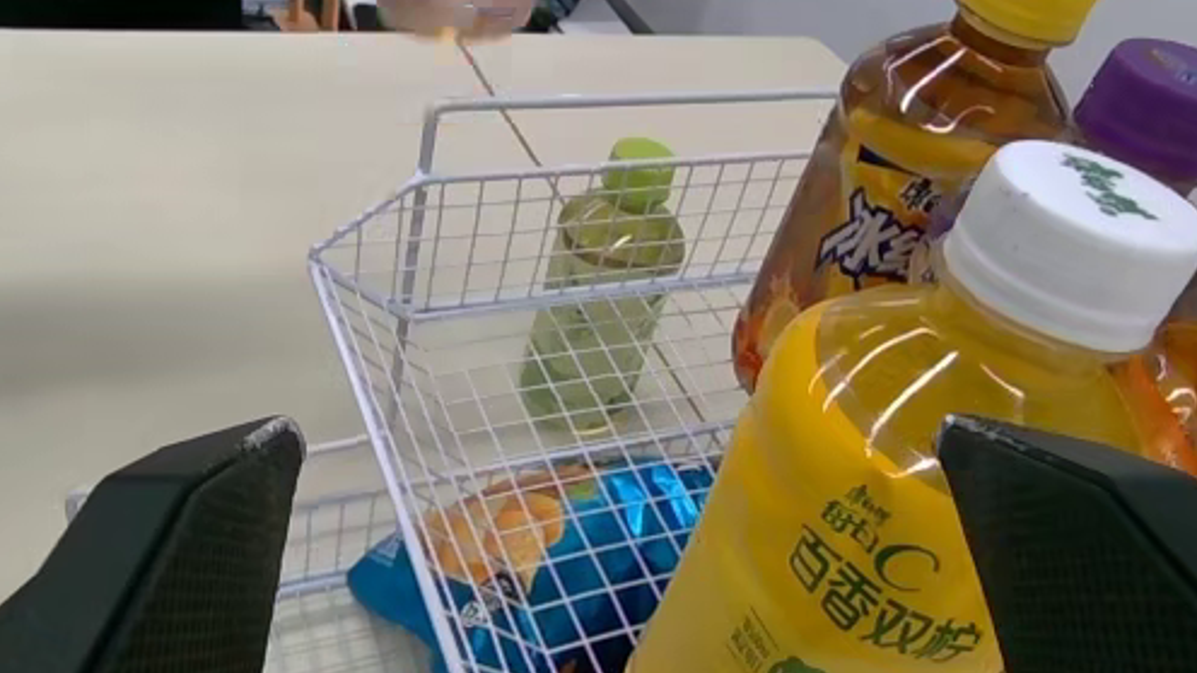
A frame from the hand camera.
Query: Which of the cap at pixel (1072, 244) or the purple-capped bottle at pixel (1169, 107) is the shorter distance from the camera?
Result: The closer one is the cap.
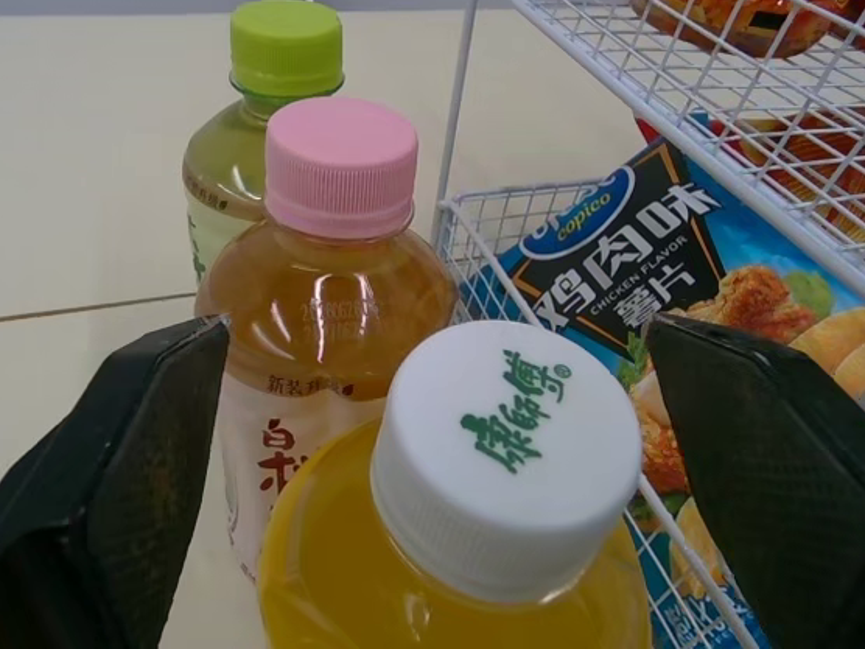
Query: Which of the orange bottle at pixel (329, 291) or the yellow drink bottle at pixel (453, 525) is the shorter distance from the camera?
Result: The closer one is the yellow drink bottle.
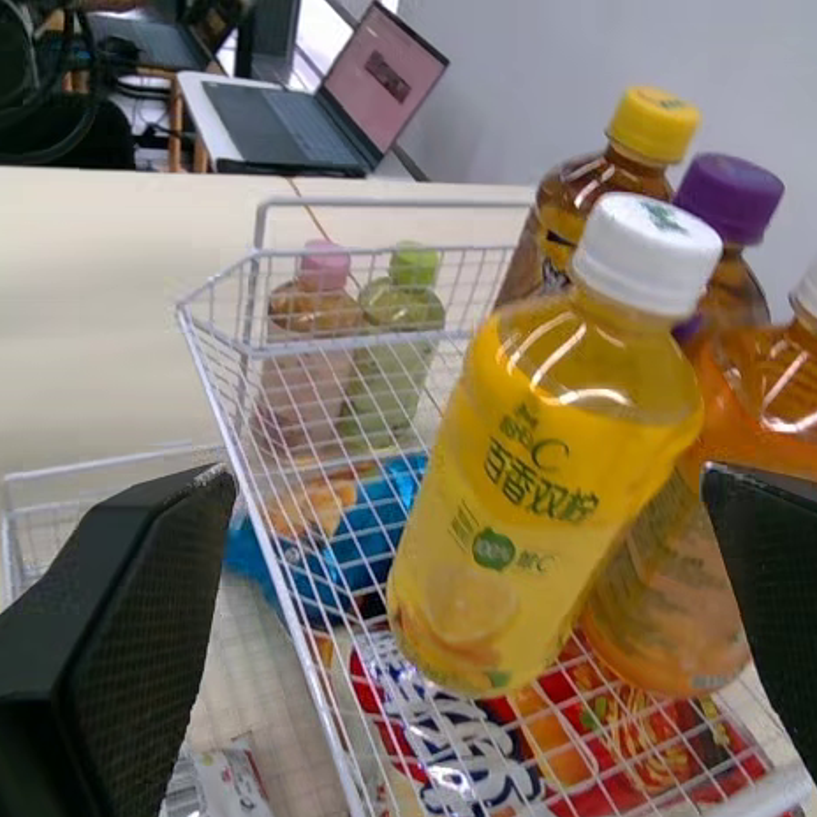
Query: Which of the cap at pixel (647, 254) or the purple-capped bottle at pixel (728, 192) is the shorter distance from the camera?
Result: The closer one is the cap.
